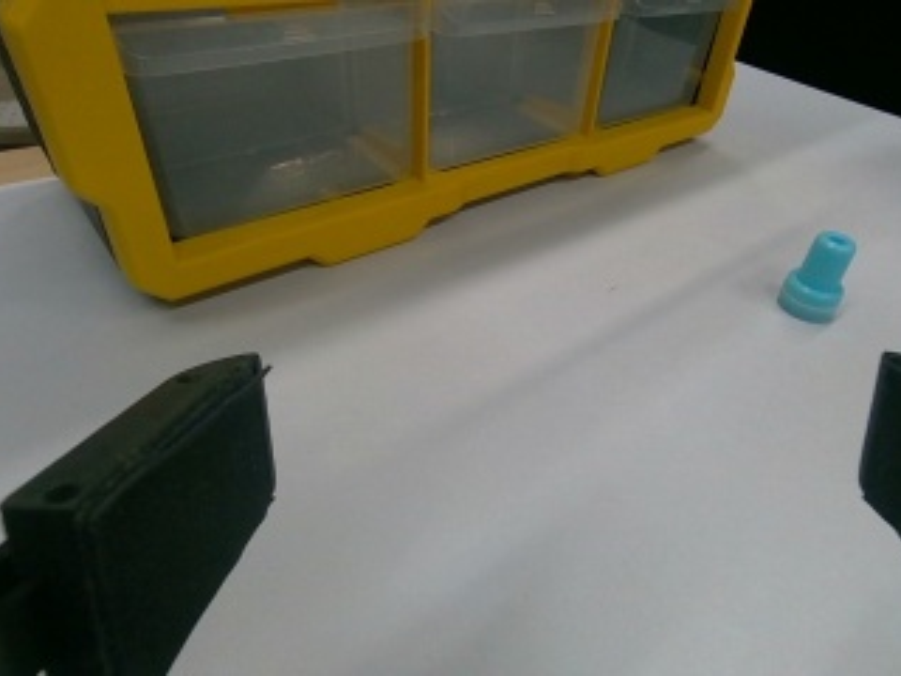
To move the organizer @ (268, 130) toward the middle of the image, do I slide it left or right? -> Right
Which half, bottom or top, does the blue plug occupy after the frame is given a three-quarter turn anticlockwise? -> Bottom
